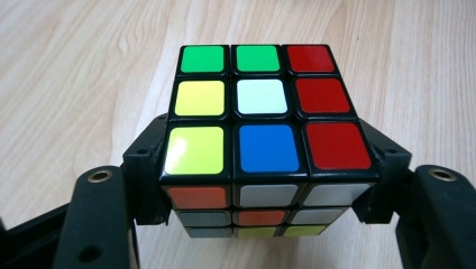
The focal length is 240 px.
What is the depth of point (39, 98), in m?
0.177
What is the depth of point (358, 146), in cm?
7.3
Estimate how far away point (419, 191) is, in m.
0.065
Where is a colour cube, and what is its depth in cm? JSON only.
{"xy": [268, 159], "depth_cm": 7.0}
